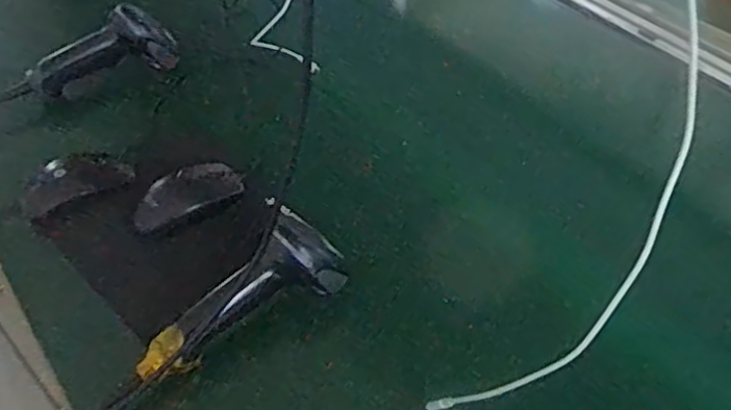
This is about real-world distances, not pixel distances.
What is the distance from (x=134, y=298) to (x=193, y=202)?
108 mm

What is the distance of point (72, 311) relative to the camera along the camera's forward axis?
622 mm

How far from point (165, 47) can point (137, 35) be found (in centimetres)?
3.3

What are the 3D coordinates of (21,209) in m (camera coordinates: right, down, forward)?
(-0.341, 0.005, 0.657)

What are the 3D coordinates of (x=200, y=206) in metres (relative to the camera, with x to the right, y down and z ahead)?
(-0.165, 0.002, 0.662)

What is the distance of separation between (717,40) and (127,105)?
0.775 meters

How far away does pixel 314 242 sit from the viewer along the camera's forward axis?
57.3cm

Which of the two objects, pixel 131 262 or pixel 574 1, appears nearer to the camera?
pixel 131 262

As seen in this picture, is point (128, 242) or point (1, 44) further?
point (1, 44)

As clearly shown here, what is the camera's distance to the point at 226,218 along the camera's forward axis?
669mm

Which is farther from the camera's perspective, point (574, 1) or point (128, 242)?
point (574, 1)

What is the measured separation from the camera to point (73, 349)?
62.4cm

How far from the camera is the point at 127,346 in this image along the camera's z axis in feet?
2.116

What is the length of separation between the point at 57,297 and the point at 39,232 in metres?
0.070

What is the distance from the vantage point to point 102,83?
794mm

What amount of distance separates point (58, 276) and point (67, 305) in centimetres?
2.8

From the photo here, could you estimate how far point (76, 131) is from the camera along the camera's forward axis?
0.796 m

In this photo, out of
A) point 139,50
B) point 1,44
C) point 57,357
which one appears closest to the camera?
point 57,357

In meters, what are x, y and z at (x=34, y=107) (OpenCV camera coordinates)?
(-0.388, -0.114, 0.778)

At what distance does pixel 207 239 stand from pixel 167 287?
0.200 ft

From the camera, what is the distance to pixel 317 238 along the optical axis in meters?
0.575

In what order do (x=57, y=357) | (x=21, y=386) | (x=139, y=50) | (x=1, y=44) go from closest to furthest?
(x=57, y=357)
(x=139, y=50)
(x=1, y=44)
(x=21, y=386)

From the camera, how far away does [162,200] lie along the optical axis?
2.137 feet
